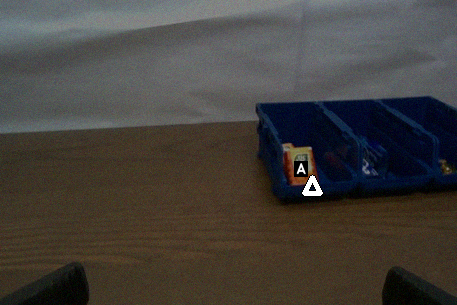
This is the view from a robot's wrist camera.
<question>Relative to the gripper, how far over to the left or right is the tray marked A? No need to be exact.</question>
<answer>Right by 3 in</answer>
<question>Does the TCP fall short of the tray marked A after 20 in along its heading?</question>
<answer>No</answer>
